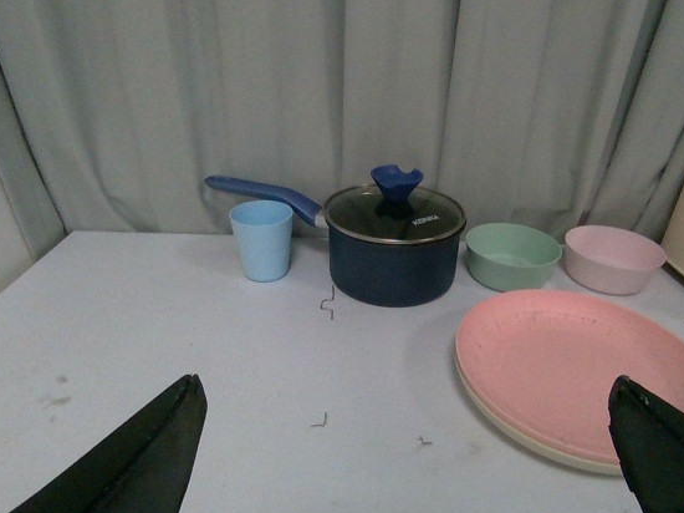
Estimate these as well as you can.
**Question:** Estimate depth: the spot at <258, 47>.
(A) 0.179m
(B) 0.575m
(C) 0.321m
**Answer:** (B) 0.575m

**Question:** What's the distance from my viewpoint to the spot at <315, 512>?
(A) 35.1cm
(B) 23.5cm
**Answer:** (A) 35.1cm

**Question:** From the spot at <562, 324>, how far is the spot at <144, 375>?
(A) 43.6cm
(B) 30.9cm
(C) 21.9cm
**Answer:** (A) 43.6cm

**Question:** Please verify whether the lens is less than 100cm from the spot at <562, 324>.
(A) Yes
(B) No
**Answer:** (A) Yes

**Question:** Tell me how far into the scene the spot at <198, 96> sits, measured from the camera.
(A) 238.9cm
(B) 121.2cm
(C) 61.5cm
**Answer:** (C) 61.5cm

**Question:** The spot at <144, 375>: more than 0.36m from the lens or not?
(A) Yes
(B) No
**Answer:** (A) Yes

